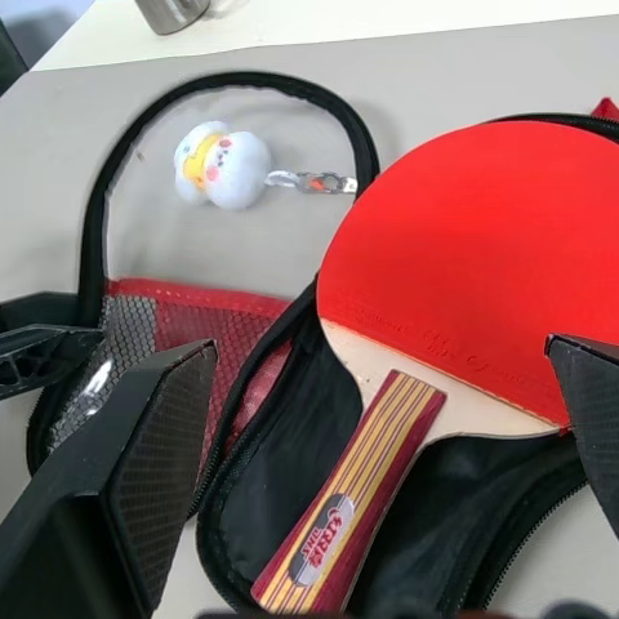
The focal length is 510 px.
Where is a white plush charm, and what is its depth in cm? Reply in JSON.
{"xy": [222, 167], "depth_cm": 31.4}
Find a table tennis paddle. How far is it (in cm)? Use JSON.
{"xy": [412, 312], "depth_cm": 23.6}
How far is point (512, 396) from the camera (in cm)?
20.1
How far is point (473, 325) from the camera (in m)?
0.224
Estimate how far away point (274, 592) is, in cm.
18.1
